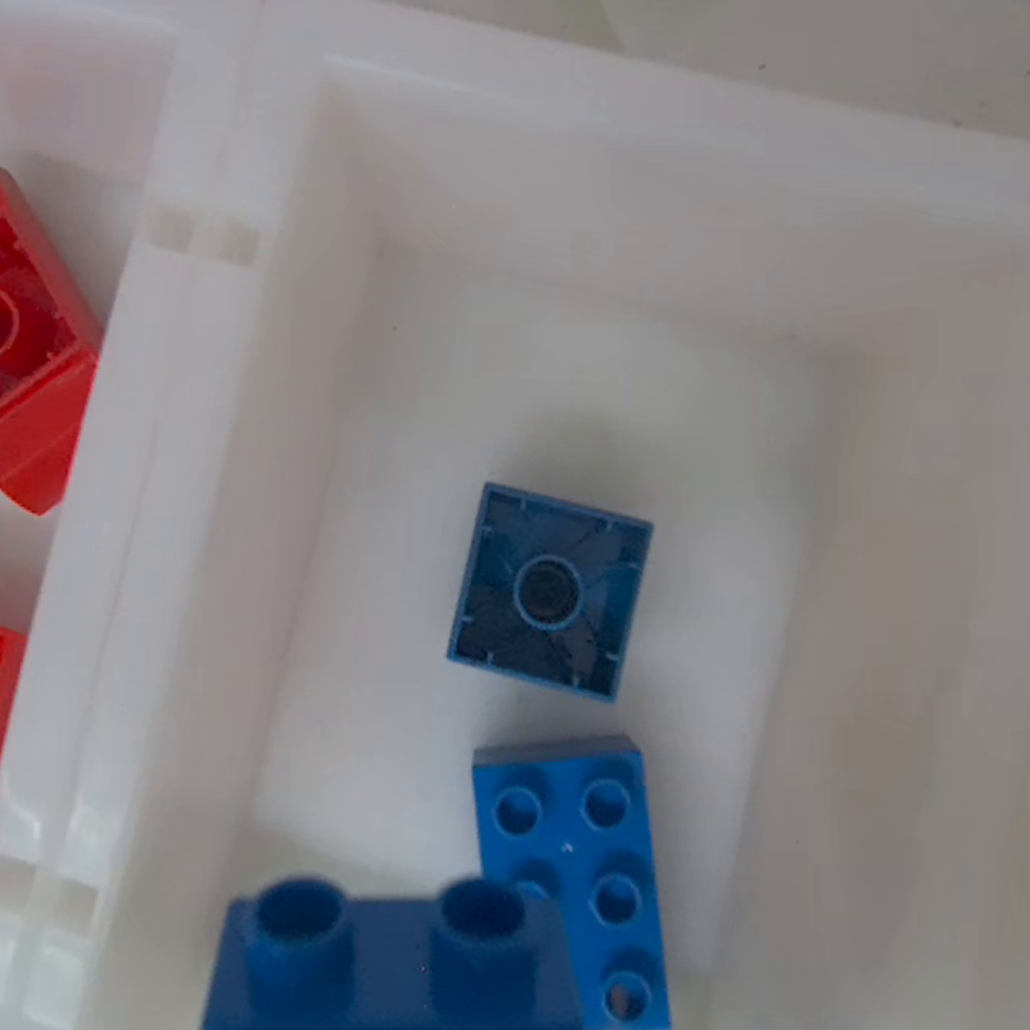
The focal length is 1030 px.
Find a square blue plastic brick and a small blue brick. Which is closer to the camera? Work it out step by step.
Square blue plastic brick: pixel (560, 557), depth: about 19.0 cm
Small blue brick: pixel (397, 1029), depth: about 8.3 cm
Depths: 8.3 < 19.0
Closer: small blue brick
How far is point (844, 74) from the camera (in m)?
0.214
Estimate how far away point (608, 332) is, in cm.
21.2
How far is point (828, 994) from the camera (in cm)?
14.4
